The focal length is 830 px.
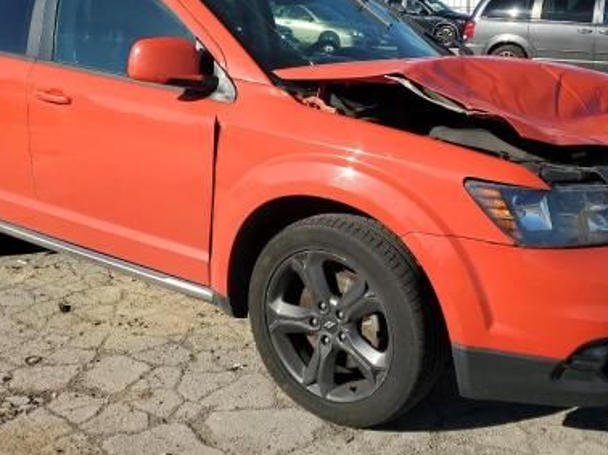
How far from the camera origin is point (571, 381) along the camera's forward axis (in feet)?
8.84

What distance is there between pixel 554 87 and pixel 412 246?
0.95 m

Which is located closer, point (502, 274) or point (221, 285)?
point (502, 274)

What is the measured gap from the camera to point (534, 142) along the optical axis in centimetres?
286

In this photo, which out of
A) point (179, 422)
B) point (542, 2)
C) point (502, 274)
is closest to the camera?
point (502, 274)

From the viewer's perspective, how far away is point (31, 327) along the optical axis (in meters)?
3.93

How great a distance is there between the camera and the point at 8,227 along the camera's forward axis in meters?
4.18

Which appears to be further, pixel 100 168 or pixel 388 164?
pixel 100 168

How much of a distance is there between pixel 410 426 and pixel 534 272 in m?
0.87

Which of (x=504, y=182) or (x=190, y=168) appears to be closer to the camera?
(x=504, y=182)

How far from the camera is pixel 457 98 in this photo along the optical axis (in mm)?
2770

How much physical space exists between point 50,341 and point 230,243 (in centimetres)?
113

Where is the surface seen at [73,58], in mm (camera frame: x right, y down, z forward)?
(-1056, -773, 3750)

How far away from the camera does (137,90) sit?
345 centimetres

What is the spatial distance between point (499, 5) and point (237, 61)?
12909 mm

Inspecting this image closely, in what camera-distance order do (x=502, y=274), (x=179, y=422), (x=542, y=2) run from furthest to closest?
(x=542, y=2)
(x=179, y=422)
(x=502, y=274)

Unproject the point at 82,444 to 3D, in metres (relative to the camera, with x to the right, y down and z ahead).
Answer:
(-0.78, 0.77, 2.99)

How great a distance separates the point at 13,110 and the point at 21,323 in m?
1.02

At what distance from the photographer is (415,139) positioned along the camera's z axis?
279 cm

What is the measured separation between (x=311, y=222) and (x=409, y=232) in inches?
16.2

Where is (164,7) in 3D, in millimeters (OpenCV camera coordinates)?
(-588, -931, 3455)

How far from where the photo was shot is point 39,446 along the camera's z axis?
2970mm

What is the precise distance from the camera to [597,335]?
263 cm
